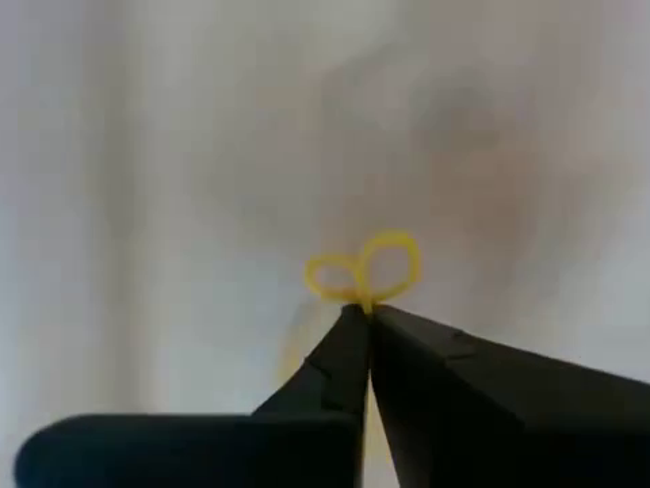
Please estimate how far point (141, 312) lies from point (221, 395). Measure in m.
About 0.033 m, straight-line.
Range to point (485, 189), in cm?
10.7 cm, roughly.
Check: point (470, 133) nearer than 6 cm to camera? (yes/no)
no
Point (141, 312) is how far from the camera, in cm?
Approximately 11.3 cm.
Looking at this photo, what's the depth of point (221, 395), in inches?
Approximately 4.9 in.
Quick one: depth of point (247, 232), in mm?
It's roughly 107 mm from the lens.
